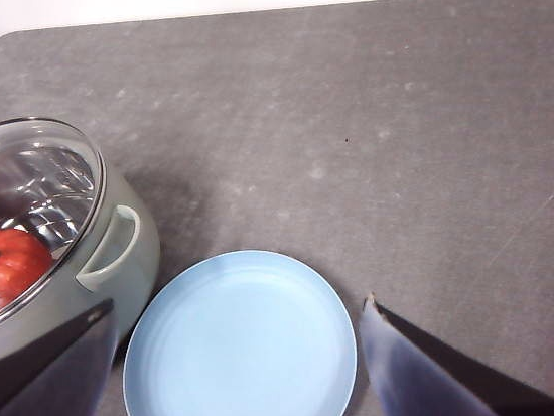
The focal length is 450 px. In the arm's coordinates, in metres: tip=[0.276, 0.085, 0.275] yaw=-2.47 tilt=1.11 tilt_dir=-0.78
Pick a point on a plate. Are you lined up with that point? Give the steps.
Plate: pixel (242, 356)
Going straight down, the gripper lands: below the picture
Error right in the picture ≈ -0.054 m
Error up in the picture ≈ 0.108 m
Picture right, in the arm's axes = (cos(yaw), sin(yaw)) = (cos(-2.47), sin(-2.47)) = (-0.783, -0.622)
Picture up, in the arm's axes = (-sin(yaw), cos(yaw)) = (0.622, -0.783)
Move = error right × picture right + error up × picture up = -0.054 × (-0.783, -0.622) + 0.108 × (0.622, -0.783) = (0.109, -0.051) m
New position = tip + move = (0.276, 0.085) + (0.109, -0.051) = (0.385, 0.034) m
Length of the move = √(0.109² + (-0.051)²) = 0.120 m
Lined up (within 0.02 m)? 0.120 ≥ 0.02, so no
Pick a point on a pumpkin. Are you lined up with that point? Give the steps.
Pumpkin: pixel (5, 268)
Going straight down, the gripper lands: below the picture
Error right in the picture ≈ -0.242 m
Error up in the picture ≈ 0.162 m
Picture right, in the arm's axes = (cos(yaw), sin(yaw)) = (cos(-2.47), sin(-2.47)) = (-0.783, -0.622)
Picture up, in the arm's axes = (-sin(yaw), cos(yaw)) = (0.622, -0.783)
Move = error right × picture right + error up × picture up = -0.242 × (-0.783, -0.622) + 0.162 × (0.622, -0.783) = (0.290, 0.024) m
New position = tip + move = (0.276, 0.085) + (0.290, 0.024) = (0.566, 0.109) m
Length of the move = √(0.290² + 0.024²) = 0.291 m
Lined up (within 0.02 m)? 0.291 ≥ 0.02, so no
